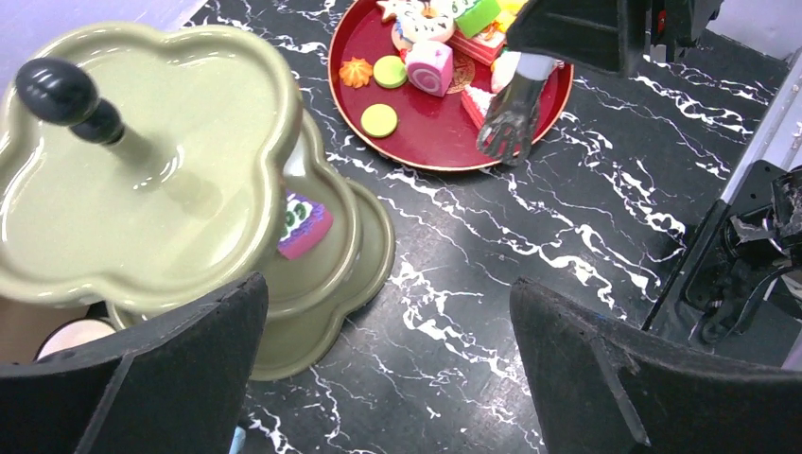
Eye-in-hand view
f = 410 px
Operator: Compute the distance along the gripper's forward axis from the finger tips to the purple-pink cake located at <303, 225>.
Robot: Around 12.1 centimeters to go.
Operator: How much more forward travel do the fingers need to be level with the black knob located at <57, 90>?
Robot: Around 7.5 centimeters to go.
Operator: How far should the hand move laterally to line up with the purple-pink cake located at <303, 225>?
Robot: Just about 6.7 centimeters to the left.
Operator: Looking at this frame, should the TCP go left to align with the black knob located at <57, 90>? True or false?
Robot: true
